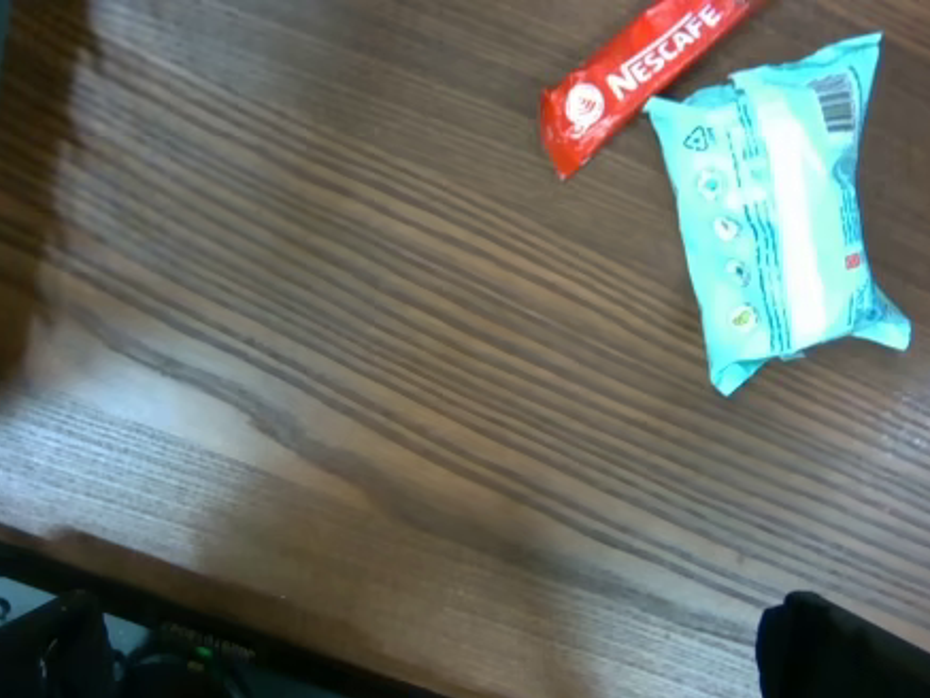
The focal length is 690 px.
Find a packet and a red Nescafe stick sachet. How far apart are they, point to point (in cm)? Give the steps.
Packet: at (762, 135), depth: about 24.6 cm
Red Nescafe stick sachet: at (592, 105), depth: about 26.9 cm
Offset in the image plane: about 5.9 cm
Depth offset = 26.9 - 24.6 = 2.3 cm
Total distance = sqrt(offset in the image plane^2 + depth offset^2) = sqrt(5.9^2 + 2.3^2) = 6.3 cm
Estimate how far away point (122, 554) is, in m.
0.34
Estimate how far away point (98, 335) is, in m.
0.31
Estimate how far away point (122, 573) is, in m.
0.34
